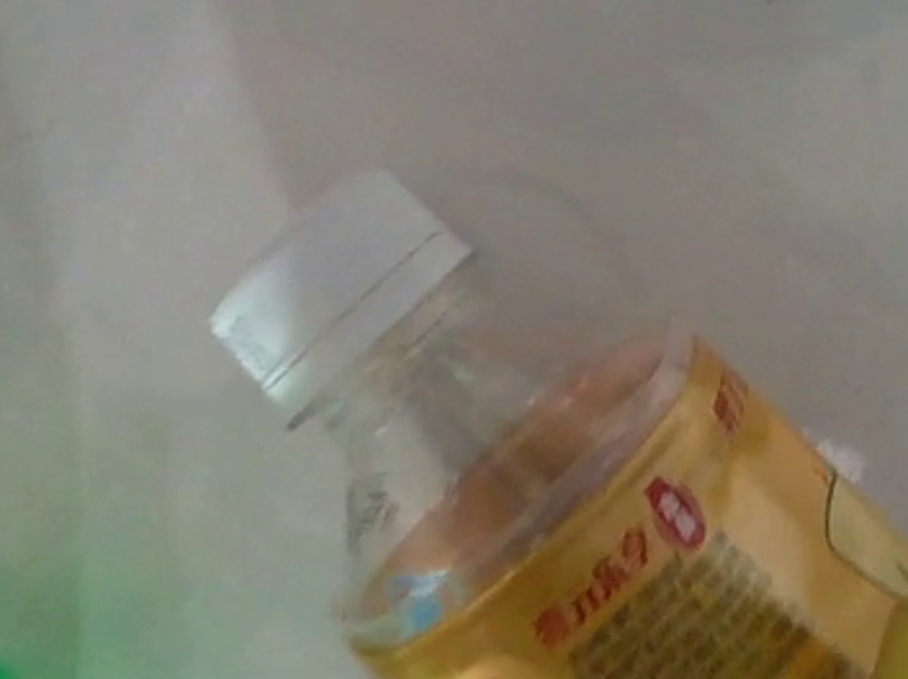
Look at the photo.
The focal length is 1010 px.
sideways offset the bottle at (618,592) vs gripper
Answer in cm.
right 2 cm
